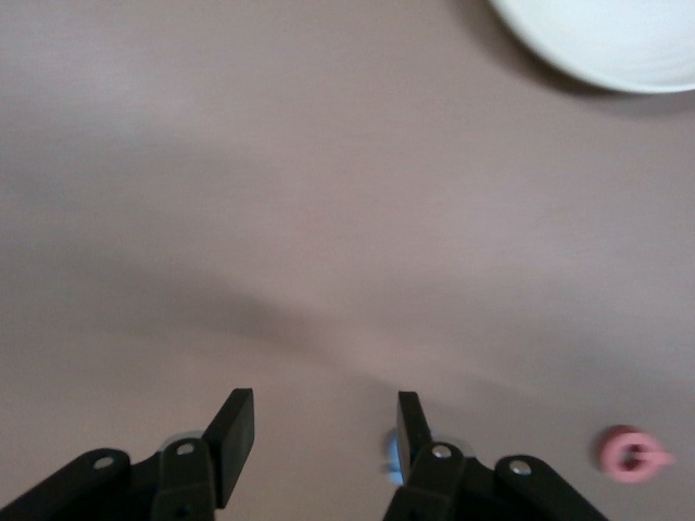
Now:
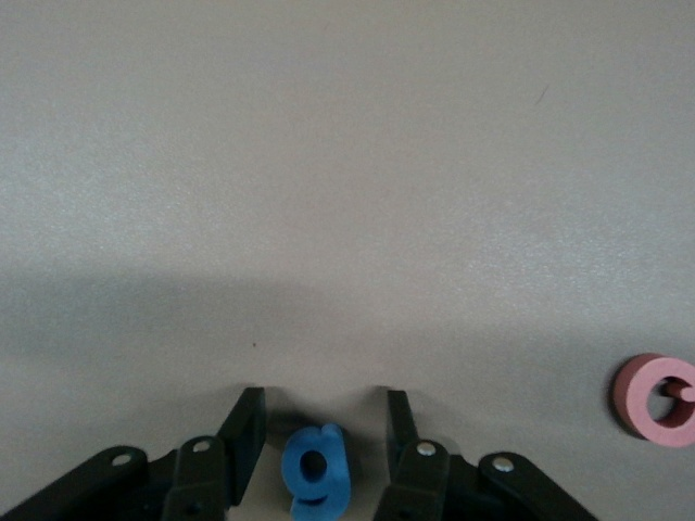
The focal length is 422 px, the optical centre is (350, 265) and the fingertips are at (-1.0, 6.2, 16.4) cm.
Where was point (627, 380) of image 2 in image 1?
[607, 441]
